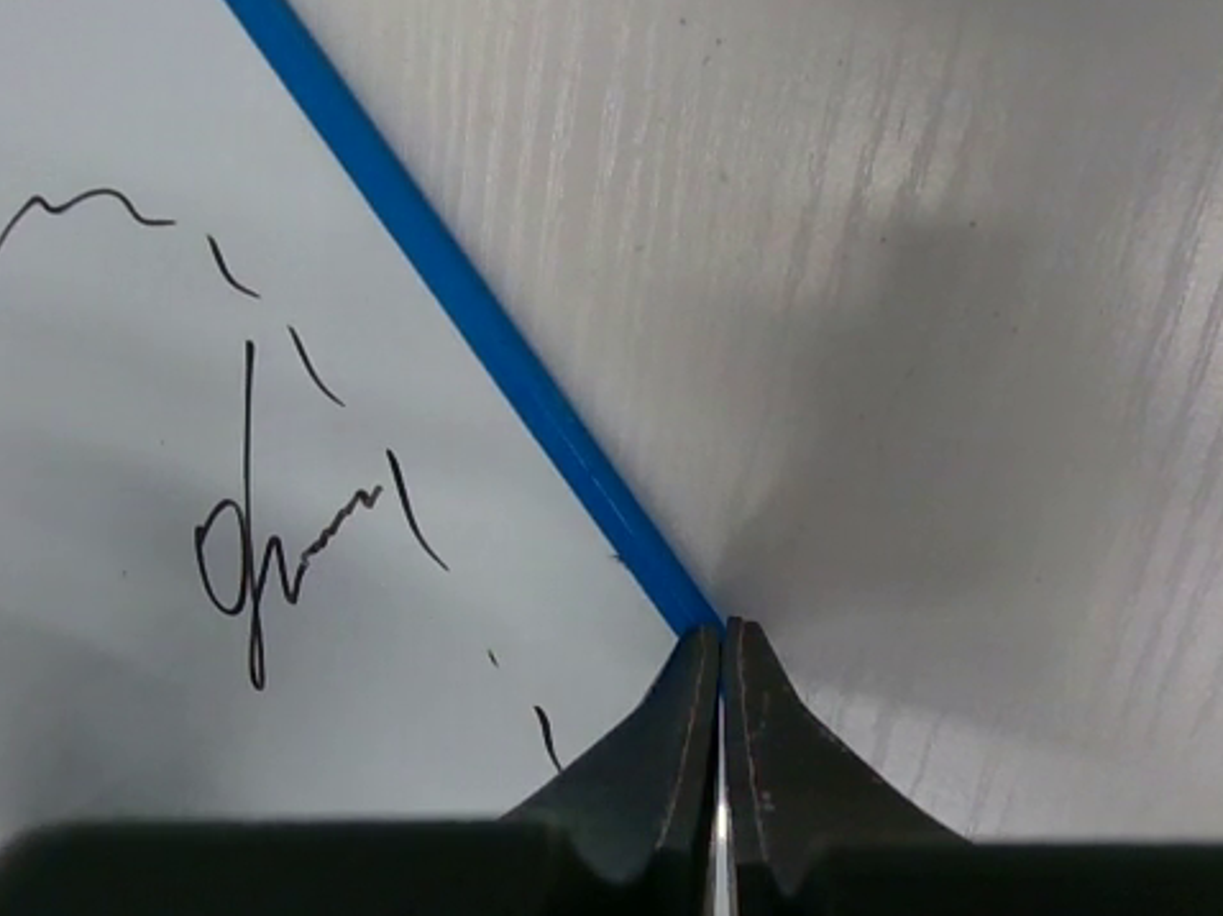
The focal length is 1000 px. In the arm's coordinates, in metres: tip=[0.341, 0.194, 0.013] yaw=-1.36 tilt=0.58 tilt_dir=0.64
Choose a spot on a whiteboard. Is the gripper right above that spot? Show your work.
Whiteboard: pixel (252, 556)
Spot straight below the gripper: (727, 638)
Error right in the image ≈ -0.085 m
Error up in the image ≈ 0.005 m
Image right, in the arm's axes = (cos(yaw), sin(yaw)) = (cos(-1.36), sin(-1.36)) = (0.209, -0.978)
Image up, in the arm's axes = (-sin(yaw), cos(yaw)) = (0.978, 0.209)
Move = error right * image right + error up * image up = -0.085 * (0.209, -0.978) + 0.005 * (0.978, 0.209) = (-0.013, 0.084) m
Target = tip + move = (0.341, 0.194) + (-0.013, 0.084) = (0.328, 0.278) m
Length of the move = sqrt((-0.013)^2 + 0.084^2) = 0.085 m
Lined up (within 0.02 m)? 0.085 >= 0.02, so no
